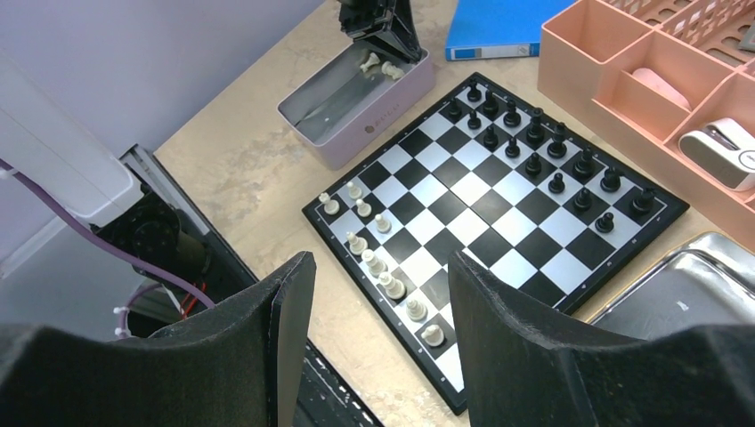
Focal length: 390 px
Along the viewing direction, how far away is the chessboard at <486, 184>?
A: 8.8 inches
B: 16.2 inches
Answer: B
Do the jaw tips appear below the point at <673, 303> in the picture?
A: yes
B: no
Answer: B
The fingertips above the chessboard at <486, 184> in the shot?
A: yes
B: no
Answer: B
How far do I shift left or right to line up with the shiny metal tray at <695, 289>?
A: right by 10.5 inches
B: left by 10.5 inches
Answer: A
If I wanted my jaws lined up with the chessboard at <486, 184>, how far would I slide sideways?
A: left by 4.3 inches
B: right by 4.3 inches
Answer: B
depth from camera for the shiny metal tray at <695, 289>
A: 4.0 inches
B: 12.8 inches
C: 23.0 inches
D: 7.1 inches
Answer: B
